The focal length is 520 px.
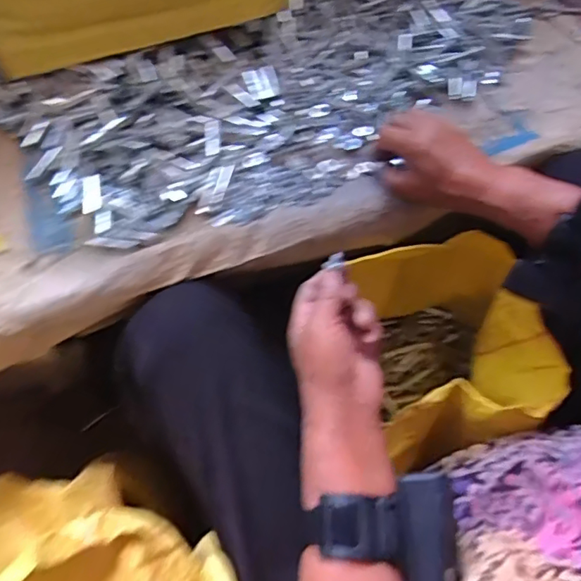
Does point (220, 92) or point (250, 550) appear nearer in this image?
point (250, 550)

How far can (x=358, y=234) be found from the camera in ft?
1.74

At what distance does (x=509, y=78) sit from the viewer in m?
0.59

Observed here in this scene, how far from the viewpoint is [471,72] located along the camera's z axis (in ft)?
1.93

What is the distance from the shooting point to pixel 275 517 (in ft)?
1.45

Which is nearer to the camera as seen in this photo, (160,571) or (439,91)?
(160,571)

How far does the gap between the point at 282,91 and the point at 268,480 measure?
391mm

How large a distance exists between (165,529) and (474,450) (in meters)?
0.28

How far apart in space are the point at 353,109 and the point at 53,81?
34.5cm

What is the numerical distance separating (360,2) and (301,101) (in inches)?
7.79

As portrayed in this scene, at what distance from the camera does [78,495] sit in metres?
0.55

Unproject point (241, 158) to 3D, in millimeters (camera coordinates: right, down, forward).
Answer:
(-52, -144, 540)

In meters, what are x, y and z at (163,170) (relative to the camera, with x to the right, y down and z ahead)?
(-0.132, -0.128, 0.526)

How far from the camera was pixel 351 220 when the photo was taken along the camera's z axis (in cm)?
52.4

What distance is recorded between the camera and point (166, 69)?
55.9 cm

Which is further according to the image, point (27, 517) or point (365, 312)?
point (27, 517)

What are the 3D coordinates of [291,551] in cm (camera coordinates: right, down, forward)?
(0.1, 18.9, 44.1)

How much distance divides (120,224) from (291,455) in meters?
0.26

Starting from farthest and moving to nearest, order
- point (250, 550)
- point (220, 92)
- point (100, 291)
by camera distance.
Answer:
1. point (220, 92)
2. point (100, 291)
3. point (250, 550)

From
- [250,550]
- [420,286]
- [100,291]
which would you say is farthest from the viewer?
[420,286]

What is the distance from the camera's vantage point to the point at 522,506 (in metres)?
0.39

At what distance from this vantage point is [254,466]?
44.9 cm

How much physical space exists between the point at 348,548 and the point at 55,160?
1.474 ft
